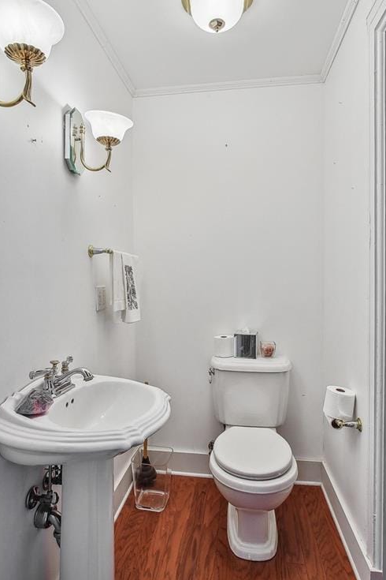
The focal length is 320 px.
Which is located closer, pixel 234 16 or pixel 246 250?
pixel 234 16

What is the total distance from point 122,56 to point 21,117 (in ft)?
3.29

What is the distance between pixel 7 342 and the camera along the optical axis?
3.08 feet

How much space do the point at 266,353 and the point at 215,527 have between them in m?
0.89

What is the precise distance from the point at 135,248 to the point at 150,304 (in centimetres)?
36

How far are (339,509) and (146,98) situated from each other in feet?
8.17

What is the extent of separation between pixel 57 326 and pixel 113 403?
370 millimetres

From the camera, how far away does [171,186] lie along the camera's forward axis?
1.99 meters

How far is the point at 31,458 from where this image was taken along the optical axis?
854 millimetres

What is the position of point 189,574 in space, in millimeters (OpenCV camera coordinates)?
(-14, 1168, 1323)

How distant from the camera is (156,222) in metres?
2.00

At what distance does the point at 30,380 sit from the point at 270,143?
175 centimetres

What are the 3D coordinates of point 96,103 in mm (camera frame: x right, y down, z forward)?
(-456, -878, 1526)

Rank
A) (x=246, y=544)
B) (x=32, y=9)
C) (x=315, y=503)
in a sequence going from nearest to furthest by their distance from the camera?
(x=32, y=9), (x=246, y=544), (x=315, y=503)

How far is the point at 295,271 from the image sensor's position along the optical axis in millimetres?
1899

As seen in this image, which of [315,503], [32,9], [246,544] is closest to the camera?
[32,9]

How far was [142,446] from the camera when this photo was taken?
6.52 feet

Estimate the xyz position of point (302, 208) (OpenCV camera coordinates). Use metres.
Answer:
(0.64, -0.47, 1.89)

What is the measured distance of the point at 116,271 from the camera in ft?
5.03

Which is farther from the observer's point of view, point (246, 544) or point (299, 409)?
point (299, 409)

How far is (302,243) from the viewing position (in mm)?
1889

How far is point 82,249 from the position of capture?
137cm

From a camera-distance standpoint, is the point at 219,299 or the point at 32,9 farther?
the point at 219,299
